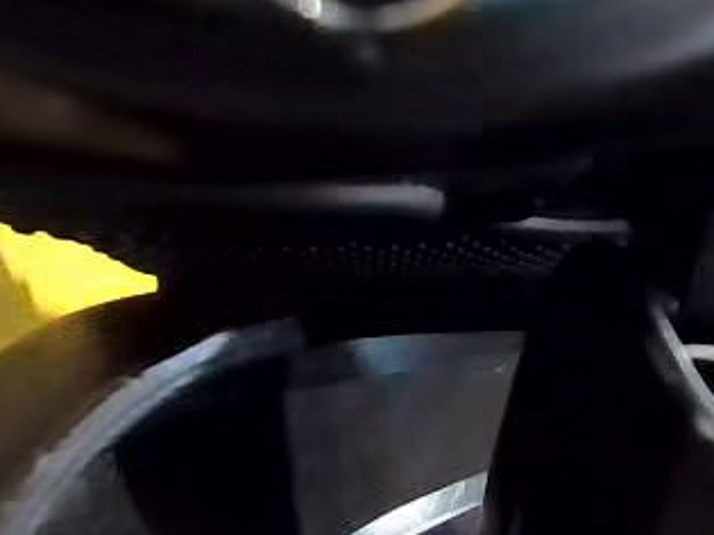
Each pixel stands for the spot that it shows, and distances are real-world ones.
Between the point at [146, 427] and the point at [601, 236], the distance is 4.9 centimeters.
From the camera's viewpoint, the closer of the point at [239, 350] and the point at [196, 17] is the point at [196, 17].
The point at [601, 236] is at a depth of 6.3 centimeters.
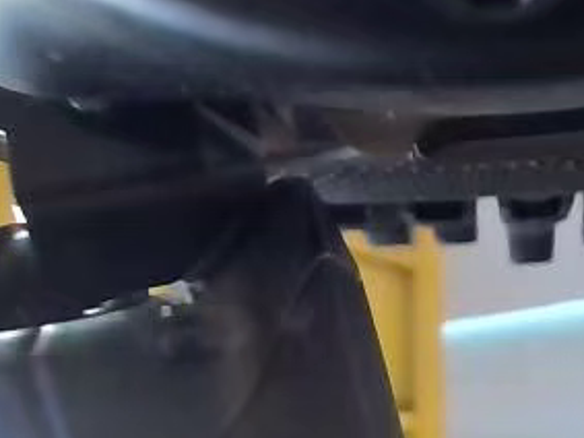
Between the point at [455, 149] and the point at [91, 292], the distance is 4.2 centimeters.
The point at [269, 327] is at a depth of 6.3 centimeters.
